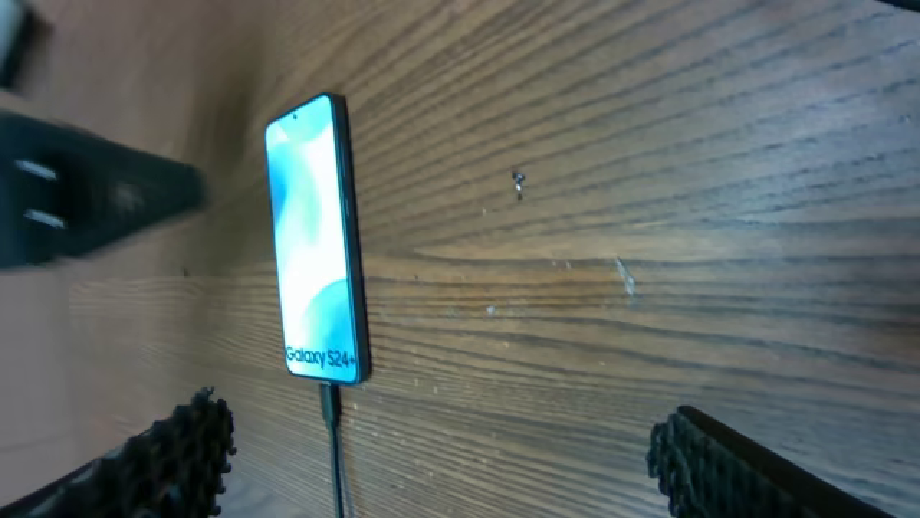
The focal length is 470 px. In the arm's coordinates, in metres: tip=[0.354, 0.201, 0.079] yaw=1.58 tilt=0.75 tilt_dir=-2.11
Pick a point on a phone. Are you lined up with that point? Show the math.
Phone: at (308, 150)
Going straight down, the gripper lands at: (613, 343)
Error right in the image ≈ -0.175 m
Error up in the image ≈ 0.084 m
Image right, in the arm's axes = (cos(yaw), sin(yaw)) = (cos(1.58), sin(1.58)) = (-0.009, 1.000)
Image up, in the arm's axes = (-sin(yaw), cos(yaw)) = (-1.000, -0.009)
Move = error right × image right + error up × image up = -0.175 × (-0.009, 1.000) + 0.084 × (-1.000, -0.009) = (-0.082, -0.176) m
Target = tip + move = (0.354, 0.201) + (-0.082, -0.176) = (0.272, 0.025) m
Length of the move = √((-0.082)² + (-0.176)²) = 0.194 m
Lined up (within 0.02 m)? 0.194 ≥ 0.02, so no
